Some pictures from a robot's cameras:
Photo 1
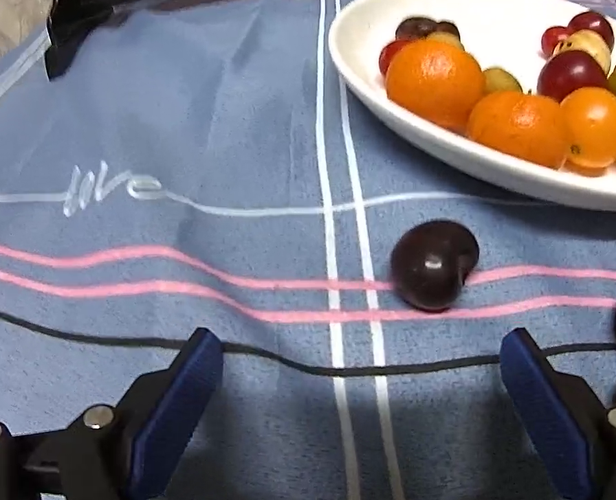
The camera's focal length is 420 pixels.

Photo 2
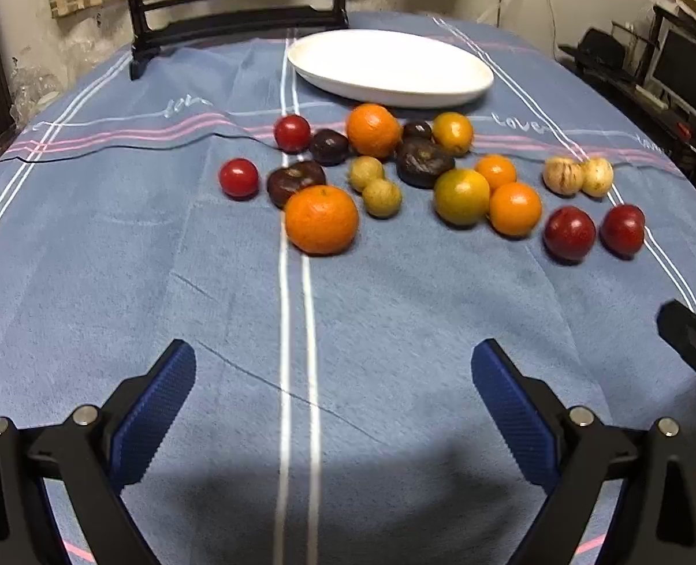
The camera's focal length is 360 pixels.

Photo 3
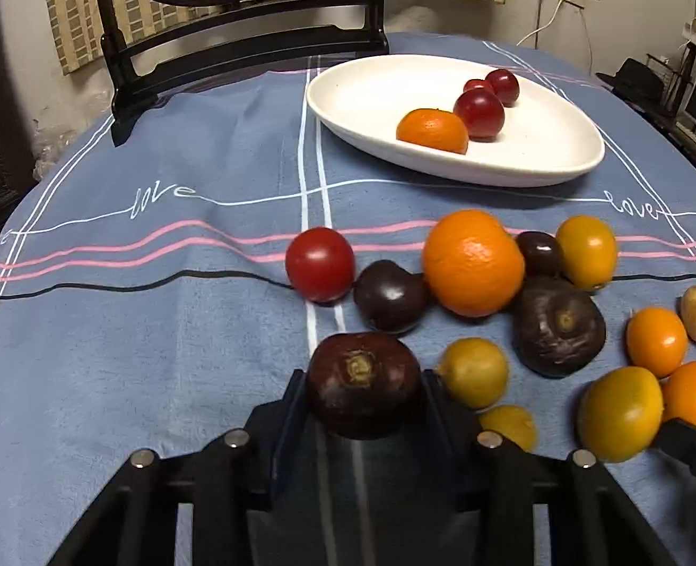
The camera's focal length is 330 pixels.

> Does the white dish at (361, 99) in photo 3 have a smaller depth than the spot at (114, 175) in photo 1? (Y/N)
N
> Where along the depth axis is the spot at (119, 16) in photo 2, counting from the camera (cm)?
78
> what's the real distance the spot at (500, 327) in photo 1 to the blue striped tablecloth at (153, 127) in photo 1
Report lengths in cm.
20
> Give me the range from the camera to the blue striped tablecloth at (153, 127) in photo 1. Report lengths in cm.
22
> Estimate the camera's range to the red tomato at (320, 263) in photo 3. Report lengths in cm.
14
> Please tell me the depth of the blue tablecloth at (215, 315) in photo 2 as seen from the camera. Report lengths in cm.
18
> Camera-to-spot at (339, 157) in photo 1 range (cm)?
19
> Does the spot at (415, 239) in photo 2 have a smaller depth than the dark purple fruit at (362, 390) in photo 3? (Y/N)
N
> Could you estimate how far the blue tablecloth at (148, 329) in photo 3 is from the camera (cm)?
14
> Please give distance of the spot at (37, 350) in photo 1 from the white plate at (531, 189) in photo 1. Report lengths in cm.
20
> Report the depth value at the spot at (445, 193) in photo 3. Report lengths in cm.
19
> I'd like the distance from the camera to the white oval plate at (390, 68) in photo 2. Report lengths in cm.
40
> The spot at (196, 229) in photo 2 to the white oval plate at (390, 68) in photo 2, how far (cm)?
35
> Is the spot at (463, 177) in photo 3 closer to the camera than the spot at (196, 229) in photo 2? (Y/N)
Y
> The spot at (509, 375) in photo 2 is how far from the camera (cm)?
9
